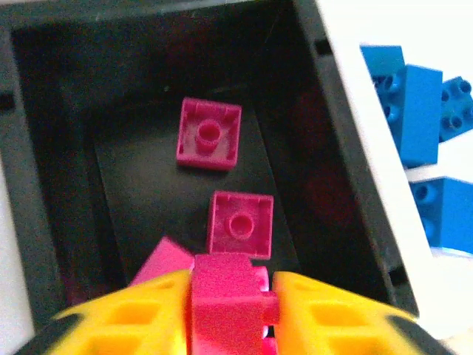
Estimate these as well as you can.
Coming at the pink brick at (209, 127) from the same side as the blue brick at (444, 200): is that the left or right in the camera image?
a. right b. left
a. right
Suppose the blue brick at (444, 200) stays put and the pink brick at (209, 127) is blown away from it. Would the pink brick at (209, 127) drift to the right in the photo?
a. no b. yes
a. no
